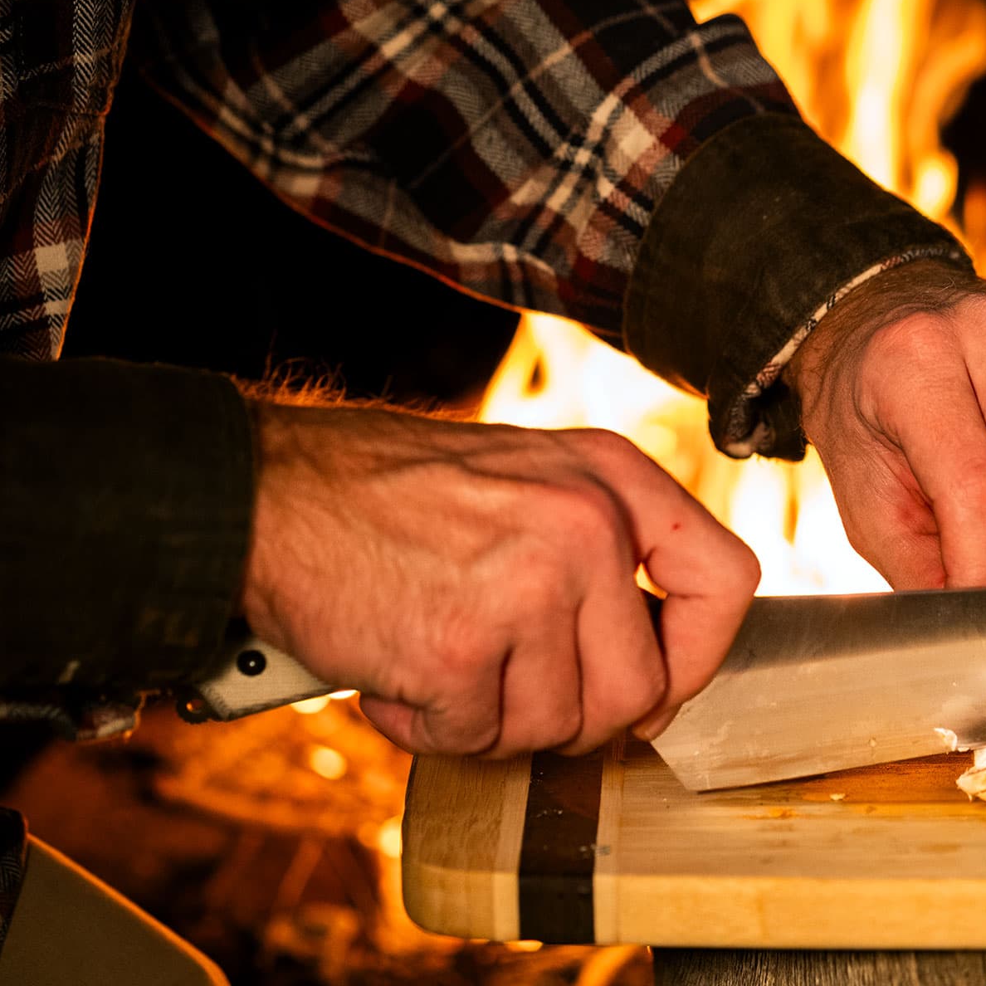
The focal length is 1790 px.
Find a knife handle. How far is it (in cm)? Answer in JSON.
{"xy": [266, 680], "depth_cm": 42.5}
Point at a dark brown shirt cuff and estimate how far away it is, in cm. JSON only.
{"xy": [761, 270], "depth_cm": 56.6}
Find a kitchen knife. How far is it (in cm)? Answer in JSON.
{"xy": [914, 673], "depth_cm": 47.3}
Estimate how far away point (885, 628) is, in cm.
47.6
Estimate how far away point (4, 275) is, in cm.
51.2
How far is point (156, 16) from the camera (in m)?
0.61
